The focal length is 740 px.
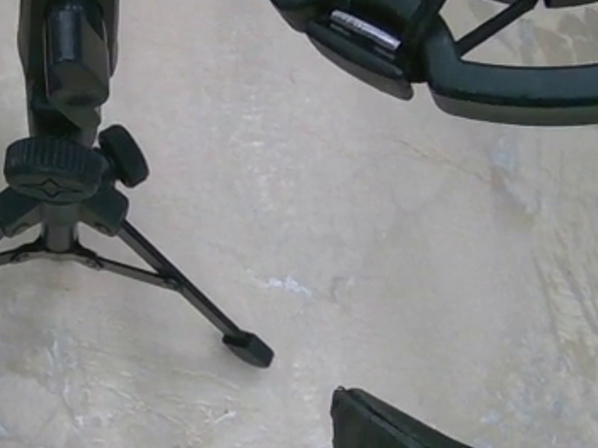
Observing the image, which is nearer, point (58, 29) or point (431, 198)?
point (58, 29)

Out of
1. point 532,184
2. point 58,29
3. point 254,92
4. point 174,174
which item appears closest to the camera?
point 58,29

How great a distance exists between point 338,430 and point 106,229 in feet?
0.444

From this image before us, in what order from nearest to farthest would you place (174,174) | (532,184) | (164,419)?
(164,419) < (174,174) < (532,184)

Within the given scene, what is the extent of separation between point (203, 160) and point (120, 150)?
103 mm

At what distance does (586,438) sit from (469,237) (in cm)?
10.1

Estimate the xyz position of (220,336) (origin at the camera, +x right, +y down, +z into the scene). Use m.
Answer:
(-0.034, 0.048, 0.316)

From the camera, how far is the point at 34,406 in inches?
11.13

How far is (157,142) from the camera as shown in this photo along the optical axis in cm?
33.5

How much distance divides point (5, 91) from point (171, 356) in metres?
0.142

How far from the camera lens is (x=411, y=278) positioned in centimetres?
35.3

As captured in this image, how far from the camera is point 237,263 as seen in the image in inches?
12.93

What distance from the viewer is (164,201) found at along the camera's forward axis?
1.072 feet

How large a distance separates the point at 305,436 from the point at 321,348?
3.8 cm

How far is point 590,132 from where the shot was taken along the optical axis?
0.411 m

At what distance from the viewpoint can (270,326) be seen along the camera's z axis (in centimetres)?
32.4

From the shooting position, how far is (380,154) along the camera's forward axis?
369 mm

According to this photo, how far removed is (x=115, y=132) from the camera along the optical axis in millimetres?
238

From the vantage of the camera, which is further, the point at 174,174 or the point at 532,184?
the point at 532,184

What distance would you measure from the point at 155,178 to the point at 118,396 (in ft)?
0.321

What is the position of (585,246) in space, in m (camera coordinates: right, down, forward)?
(0.134, 0.011, 0.388)

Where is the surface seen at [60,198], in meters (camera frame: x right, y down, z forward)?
(-0.073, -0.008, 0.219)

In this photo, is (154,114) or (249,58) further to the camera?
(249,58)
